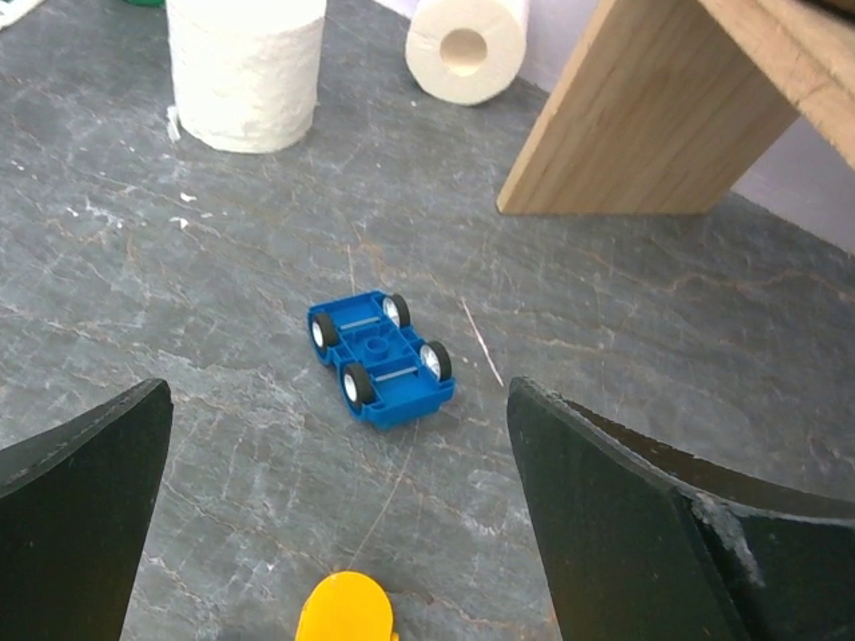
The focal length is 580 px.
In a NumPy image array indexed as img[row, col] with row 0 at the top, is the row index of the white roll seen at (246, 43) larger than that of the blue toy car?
no
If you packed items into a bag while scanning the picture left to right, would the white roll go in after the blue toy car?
no
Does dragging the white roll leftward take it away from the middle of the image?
yes
